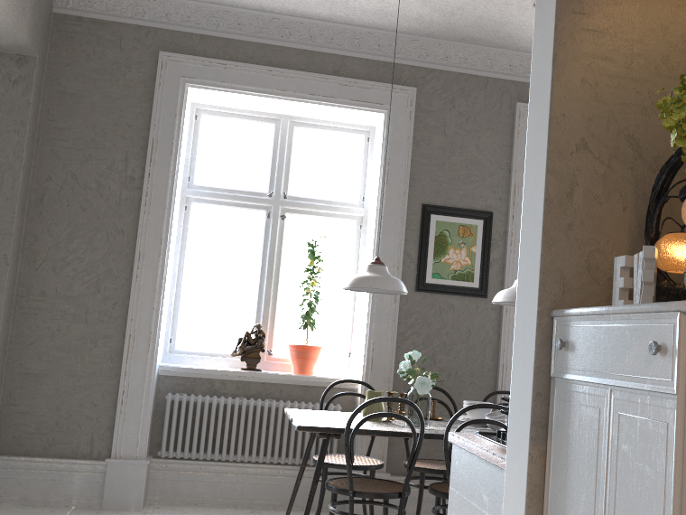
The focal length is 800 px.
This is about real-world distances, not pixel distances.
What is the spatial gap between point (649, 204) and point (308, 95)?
3698 millimetres

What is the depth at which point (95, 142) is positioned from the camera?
17.5ft

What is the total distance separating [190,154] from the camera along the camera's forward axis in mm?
5799

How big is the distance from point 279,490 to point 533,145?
152 inches

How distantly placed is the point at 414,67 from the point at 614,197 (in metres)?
3.70

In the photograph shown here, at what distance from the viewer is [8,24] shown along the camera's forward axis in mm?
4635

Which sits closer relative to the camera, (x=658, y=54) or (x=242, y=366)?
(x=658, y=54)

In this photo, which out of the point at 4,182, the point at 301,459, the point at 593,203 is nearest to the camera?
the point at 593,203

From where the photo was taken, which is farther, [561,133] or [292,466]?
[292,466]

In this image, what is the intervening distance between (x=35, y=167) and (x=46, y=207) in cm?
27

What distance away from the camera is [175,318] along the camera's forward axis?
5686mm

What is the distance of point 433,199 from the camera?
5601 mm

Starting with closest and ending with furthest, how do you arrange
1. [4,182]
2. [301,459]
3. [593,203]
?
1. [593,203]
2. [4,182]
3. [301,459]

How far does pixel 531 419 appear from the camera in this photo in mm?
2085

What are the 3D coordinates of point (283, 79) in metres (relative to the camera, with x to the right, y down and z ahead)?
(-0.40, -1.22, 5.51)

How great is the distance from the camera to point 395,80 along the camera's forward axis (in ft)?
18.5

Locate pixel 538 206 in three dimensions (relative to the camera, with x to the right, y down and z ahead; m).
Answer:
(0.54, -0.14, 2.18)

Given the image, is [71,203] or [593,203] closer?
[593,203]

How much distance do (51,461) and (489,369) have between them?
290 centimetres

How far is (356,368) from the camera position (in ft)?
18.8

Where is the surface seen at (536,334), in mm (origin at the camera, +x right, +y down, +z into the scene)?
(517, 206, 2108)

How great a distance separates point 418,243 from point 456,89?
1151mm

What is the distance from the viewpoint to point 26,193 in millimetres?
5218
